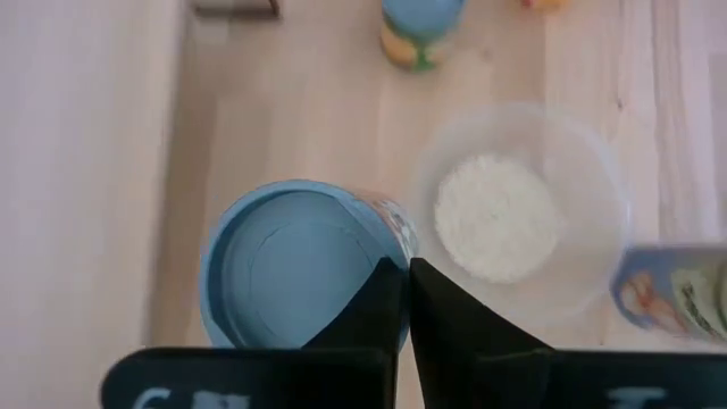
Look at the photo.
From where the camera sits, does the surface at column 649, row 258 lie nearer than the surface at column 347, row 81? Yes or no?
yes
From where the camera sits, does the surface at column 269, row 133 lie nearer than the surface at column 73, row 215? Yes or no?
no
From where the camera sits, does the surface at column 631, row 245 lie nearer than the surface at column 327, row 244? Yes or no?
no
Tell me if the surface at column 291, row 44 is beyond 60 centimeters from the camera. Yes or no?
no
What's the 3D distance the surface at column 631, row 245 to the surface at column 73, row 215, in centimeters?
37 centimeters
